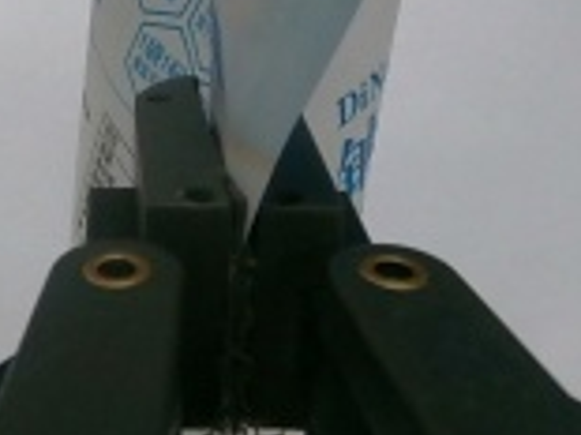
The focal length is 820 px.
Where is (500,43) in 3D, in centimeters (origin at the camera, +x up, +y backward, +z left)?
(6.5, -31.4, -7.6)

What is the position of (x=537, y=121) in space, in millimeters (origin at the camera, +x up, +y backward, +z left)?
(34, -297, -84)

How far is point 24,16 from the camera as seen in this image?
29.0cm

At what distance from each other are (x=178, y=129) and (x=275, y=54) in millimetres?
18

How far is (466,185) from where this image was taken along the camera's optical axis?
0.911 feet

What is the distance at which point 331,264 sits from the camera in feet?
0.269

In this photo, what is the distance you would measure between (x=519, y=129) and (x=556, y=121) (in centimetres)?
1.5

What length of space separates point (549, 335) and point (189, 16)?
164 mm

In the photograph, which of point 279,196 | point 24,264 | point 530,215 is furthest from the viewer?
point 530,215

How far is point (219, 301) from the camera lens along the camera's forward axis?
0.288 feet

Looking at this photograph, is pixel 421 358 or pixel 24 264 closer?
pixel 421 358

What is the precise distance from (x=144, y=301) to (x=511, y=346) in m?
0.031

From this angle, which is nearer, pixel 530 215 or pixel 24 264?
pixel 24 264

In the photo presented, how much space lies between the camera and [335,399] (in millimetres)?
84

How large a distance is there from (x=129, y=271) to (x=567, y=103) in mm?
254

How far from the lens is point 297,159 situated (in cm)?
9.9

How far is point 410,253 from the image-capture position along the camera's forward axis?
85mm

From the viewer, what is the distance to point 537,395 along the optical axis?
66mm

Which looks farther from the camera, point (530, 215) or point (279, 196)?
point (530, 215)

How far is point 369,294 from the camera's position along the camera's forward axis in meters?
0.078

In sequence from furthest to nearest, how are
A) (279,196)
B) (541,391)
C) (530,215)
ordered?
(530,215) > (279,196) > (541,391)

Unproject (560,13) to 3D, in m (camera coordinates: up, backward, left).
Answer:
(0.079, -0.328, -0.101)
